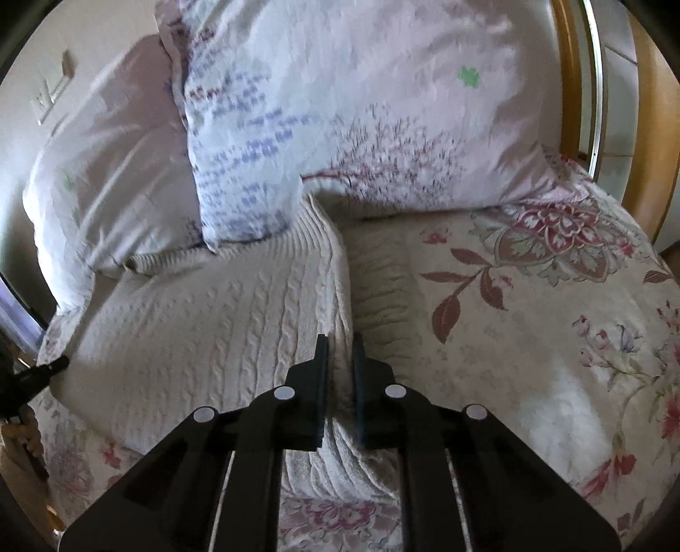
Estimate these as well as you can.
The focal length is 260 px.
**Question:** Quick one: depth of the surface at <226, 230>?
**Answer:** 26.3 centimeters.

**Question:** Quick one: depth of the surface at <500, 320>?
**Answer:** 14.9 centimeters.

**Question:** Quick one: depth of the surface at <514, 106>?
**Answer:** 16.2 centimeters.

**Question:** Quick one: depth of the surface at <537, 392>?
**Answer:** 10.9 centimeters.

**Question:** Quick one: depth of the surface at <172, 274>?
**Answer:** 27.7 centimeters.

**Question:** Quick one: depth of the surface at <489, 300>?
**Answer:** 16.2 centimeters.

